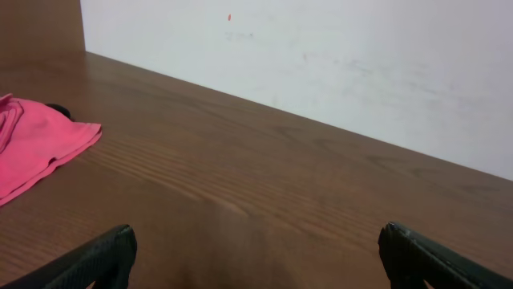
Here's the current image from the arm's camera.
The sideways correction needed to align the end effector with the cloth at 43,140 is 28.6cm left.
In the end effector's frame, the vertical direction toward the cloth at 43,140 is down.
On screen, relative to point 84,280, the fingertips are higher.
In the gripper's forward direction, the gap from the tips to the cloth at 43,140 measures 23.9cm.
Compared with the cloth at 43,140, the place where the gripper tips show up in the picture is lower.
